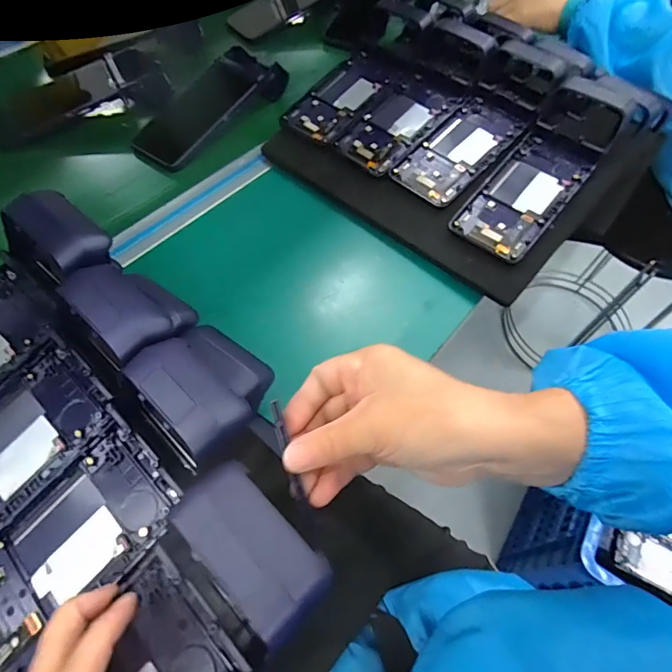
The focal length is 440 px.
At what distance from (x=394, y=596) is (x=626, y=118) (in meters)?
0.514

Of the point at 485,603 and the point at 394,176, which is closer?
the point at 485,603

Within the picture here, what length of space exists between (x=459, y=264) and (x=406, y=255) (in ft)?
0.182

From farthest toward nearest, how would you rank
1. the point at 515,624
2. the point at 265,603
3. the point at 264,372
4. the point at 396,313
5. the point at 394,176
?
the point at 394,176
the point at 396,313
the point at 264,372
the point at 515,624
the point at 265,603

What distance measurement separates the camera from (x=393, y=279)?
0.459 m

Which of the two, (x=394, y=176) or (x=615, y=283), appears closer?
(x=394, y=176)

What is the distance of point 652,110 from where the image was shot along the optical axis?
0.484 meters

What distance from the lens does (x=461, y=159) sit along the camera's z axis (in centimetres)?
49.8

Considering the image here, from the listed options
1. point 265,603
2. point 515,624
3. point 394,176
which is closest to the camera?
point 265,603

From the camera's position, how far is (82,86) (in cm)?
79.9

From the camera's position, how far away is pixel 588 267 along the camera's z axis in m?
1.402

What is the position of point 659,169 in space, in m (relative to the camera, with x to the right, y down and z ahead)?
(0.540, -0.277, 0.740)

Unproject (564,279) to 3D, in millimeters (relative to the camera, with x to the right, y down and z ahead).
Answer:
(761, -189, 1477)

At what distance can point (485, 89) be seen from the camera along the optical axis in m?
0.521

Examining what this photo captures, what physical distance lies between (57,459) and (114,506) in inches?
2.12

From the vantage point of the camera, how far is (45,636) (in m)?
0.210

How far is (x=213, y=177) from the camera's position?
539mm

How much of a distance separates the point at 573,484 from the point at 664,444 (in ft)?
0.156

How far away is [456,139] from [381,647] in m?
0.501

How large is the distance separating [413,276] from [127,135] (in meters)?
0.484

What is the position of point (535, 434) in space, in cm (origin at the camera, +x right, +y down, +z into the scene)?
(9.5, 4.7, 21.0)

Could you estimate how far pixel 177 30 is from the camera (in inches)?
25.54

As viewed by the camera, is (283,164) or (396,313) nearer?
(396,313)
